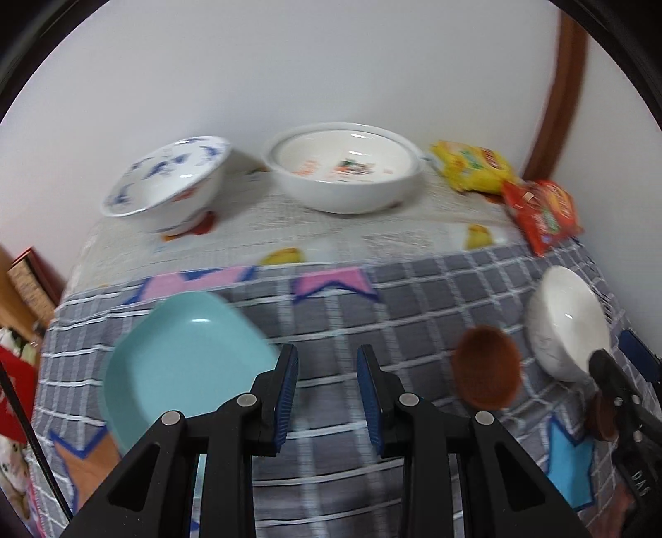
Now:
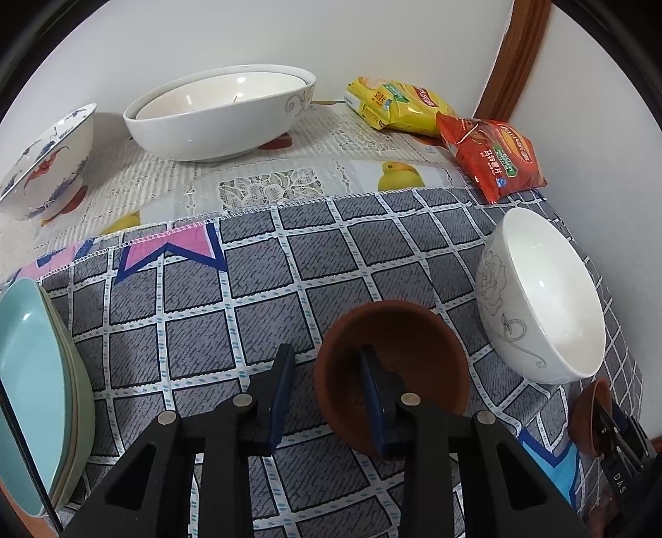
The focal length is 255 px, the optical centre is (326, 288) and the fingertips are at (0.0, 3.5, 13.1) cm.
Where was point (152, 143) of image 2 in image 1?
[304, 195]
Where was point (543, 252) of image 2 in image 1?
[570, 295]
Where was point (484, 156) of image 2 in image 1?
[535, 218]
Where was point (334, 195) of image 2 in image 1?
[440, 253]
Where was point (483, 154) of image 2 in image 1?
[534, 216]
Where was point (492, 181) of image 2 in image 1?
[540, 238]
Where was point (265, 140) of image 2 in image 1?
[390, 204]
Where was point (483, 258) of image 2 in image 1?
[531, 300]
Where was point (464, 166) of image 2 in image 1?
[520, 225]
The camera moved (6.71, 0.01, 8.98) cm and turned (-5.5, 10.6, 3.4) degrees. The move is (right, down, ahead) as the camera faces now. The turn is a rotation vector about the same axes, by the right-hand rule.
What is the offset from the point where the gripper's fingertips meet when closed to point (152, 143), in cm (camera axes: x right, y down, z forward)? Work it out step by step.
Same point in image 1: (304, 195)
Lens distortion: too large to triangulate
Estimated depth ≈ 14.6 cm
Right of the camera ≈ -14.3 cm
Down from the camera ≈ -11.8 cm
From the fingertips = (right, down, depth) - fingertips = (-14.3, -11.8, 14.6) - (0.0, 3.5, 13.1) = (-14.3, -15.3, 1.5) cm
Between the fingers? no
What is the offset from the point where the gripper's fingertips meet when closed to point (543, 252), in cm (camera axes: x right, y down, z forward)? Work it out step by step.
Same point in image 1: (570, 295)
Lens distortion: too large to triangulate
Estimated depth ≈ 14.4 cm
Right of the camera ≈ 16.9 cm
Down from the camera ≈ -2.8 cm
From the fingertips = (right, down, depth) - fingertips = (16.9, -2.8, 14.4) - (0.0, 3.5, 13.1) = (16.9, -6.3, 1.3) cm
Between the fingers? no
